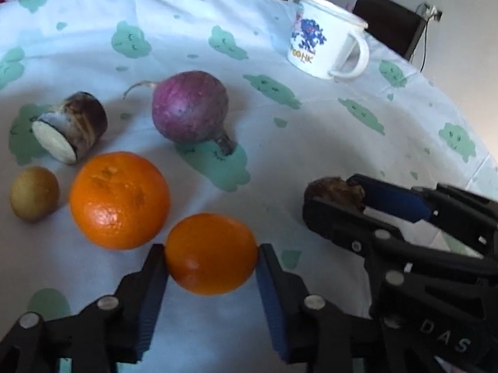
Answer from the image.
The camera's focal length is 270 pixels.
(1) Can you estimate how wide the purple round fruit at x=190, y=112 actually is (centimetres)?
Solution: Just about 4.7 centimetres.
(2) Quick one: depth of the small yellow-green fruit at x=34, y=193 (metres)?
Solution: Depth: 0.113 metres.
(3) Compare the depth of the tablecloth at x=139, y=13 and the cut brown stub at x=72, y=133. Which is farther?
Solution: The tablecloth lies farther out.
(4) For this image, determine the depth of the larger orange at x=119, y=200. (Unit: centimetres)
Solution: I'd estimate 10.6 centimetres.
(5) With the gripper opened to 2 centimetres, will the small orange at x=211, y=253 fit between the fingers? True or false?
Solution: False
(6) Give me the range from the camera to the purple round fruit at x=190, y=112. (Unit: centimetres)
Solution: That's 15.3 centimetres.
